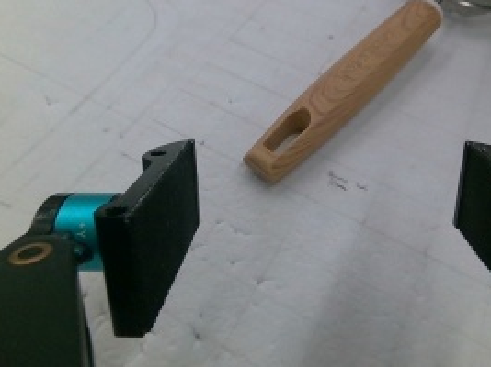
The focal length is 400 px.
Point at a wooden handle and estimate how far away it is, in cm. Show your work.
Pixel: (368, 66)
Edges: (329, 70), (361, 105)
Span in the image = √((361 - 329)² + (105 - 70)²) = 47 px
Actual span ≈ 2.0 cm
Distance = focal length · actual span / span in the image = 400 · 2.0 / 47 = 17.0 cm
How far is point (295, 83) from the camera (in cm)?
18.5
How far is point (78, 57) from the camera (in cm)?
18.5
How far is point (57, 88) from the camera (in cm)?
17.3
